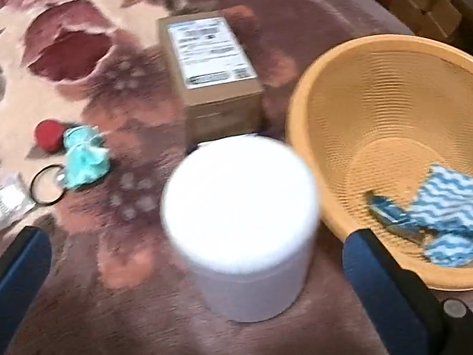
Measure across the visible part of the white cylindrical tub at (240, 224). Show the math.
True span ≈ 9.1 cm
Edges: (183, 263), (314, 184)
Apparent span = √((314 - 183)² + (263 - 184)²) = 153 px
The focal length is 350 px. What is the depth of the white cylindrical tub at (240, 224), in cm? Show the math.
Depth = focal length × true span / apparent span = 350 × 9.1 / 153 = 20.8 cm
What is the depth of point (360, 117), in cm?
36.0
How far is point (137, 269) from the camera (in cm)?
31.9
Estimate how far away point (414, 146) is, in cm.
35.4
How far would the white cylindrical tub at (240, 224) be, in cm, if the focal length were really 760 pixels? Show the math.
Depth = focal length × true span / apparent span = 760 × 9.1 / 153 = 45.2 cm
